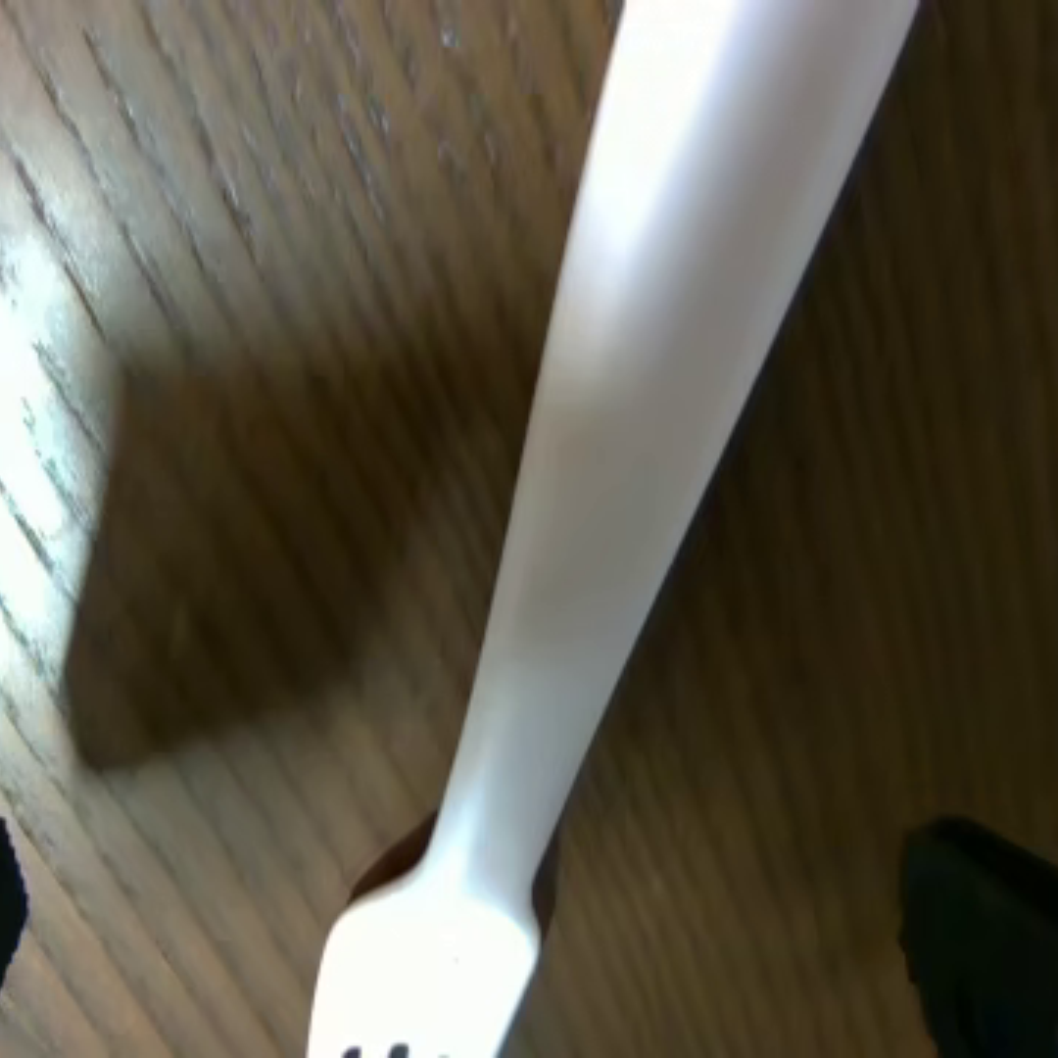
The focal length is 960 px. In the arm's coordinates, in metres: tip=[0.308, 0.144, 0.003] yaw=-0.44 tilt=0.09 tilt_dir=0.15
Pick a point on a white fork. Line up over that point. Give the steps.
White fork: at (747, 77)
Spot straight below the gripper: (430, 799)
Error right in the picture: about 0.025 m
Error up in the picture: about 0.072 m
Picture right, in the arm's axes = (cos(yaw), sin(yaw)) = (cos(-0.44), sin(-0.44)) = (0.905, -0.426)
Picture up, in the arm's axes = (-sin(yaw), cos(yaw)) = (0.426, 0.905)
Move = error right * picture right + error up * picture up = 0.025 * (0.905, -0.426) + 0.072 * (0.426, 0.905) = (0.053, 0.055) m
Goal = tip + move = (0.308, 0.144) + (0.053, 0.055) = (0.361, 0.199) m
Length of the move = sqrt(0.053^2 + 0.055^2) = 0.076 m
Lined up before moving (within 0.02 m)? 0.076 >= 0.02, so no
